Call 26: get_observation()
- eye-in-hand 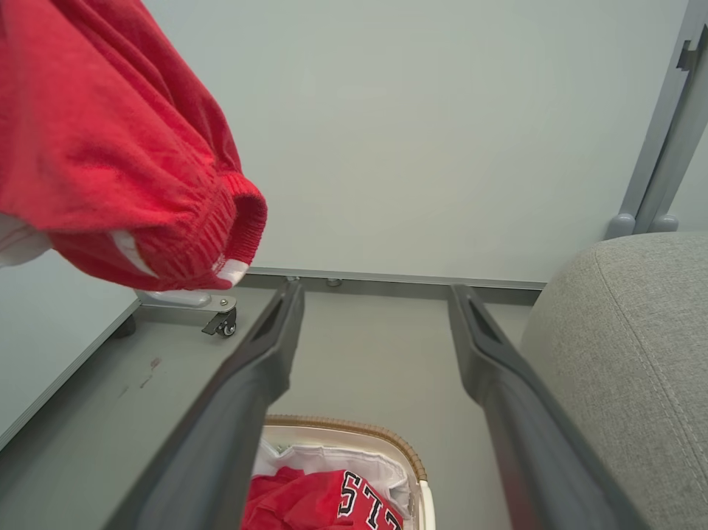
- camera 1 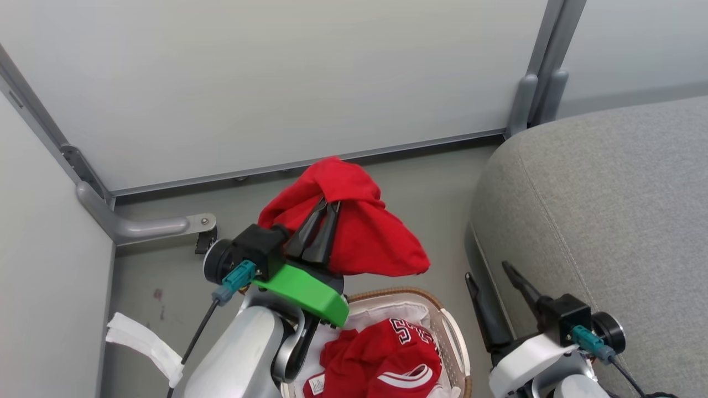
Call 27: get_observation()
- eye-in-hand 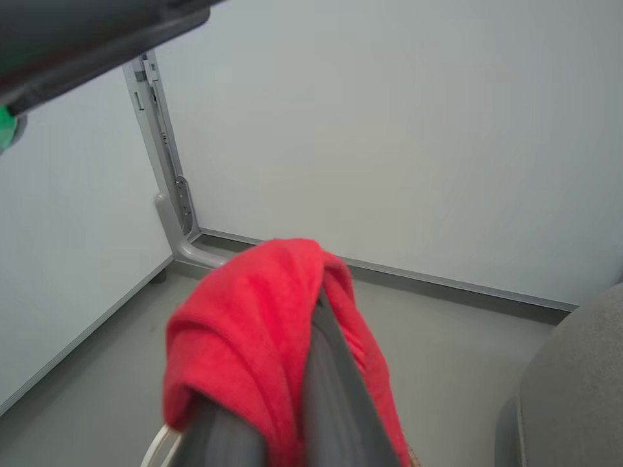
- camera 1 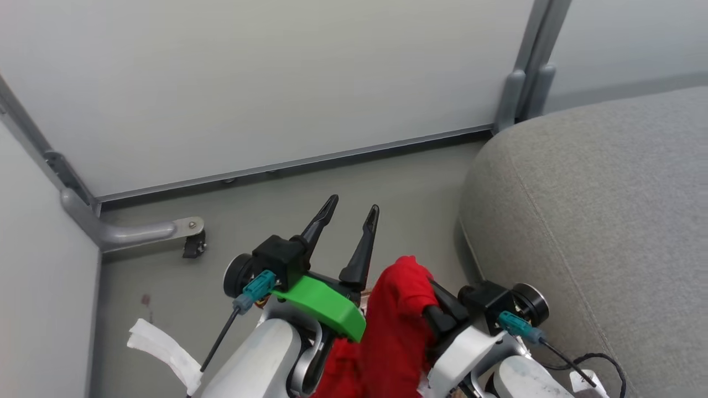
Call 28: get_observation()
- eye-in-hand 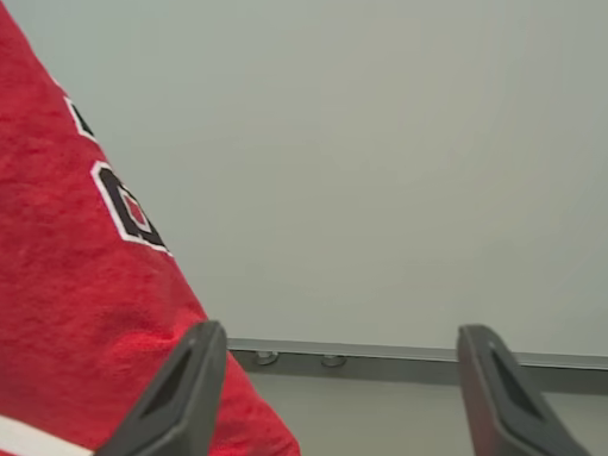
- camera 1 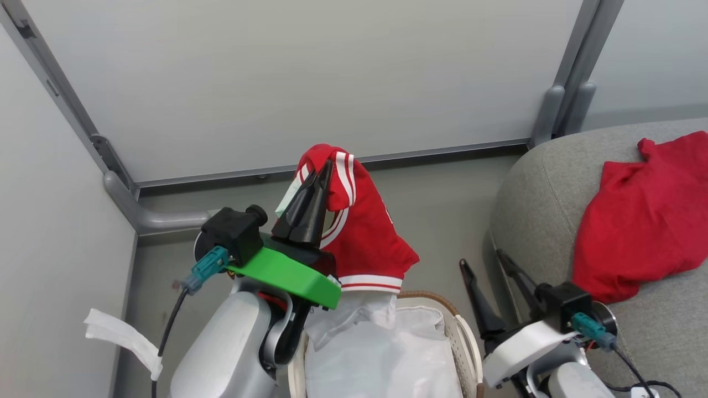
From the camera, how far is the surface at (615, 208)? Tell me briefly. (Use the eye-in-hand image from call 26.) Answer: 59.3 centimetres or so.
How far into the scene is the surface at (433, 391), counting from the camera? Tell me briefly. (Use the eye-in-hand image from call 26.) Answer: Somewhere near 61.2 centimetres.
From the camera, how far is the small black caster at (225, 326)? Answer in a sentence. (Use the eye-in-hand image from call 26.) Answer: It's 73.6 centimetres away.
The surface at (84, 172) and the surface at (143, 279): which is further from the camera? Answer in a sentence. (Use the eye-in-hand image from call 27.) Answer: The surface at (143, 279), it's more distant.
